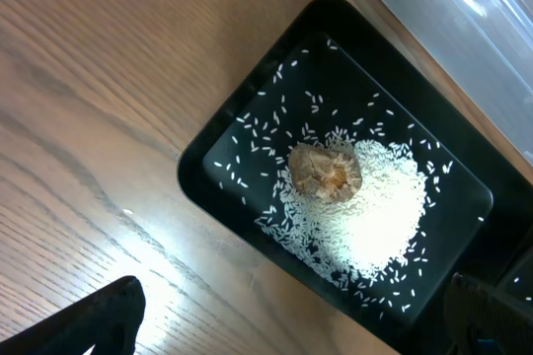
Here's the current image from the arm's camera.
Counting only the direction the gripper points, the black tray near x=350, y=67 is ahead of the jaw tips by 22.6 centimeters.
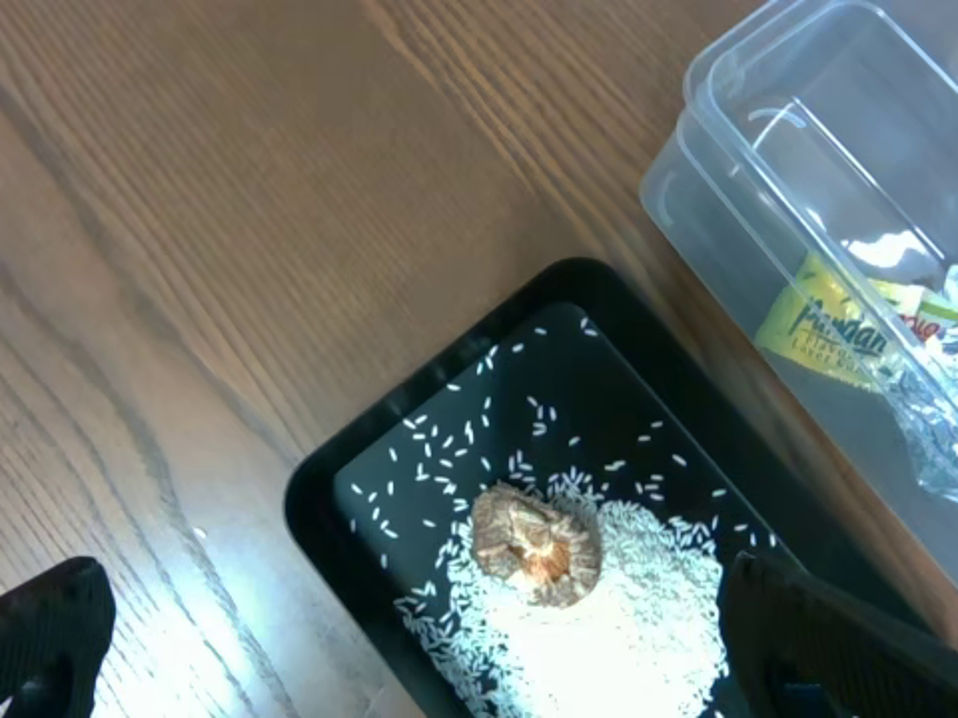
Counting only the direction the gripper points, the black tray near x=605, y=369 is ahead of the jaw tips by 22.2 centimeters.
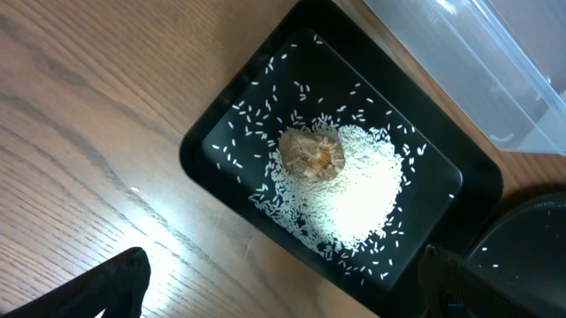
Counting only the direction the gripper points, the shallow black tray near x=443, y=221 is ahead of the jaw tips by 18.2 centimeters.
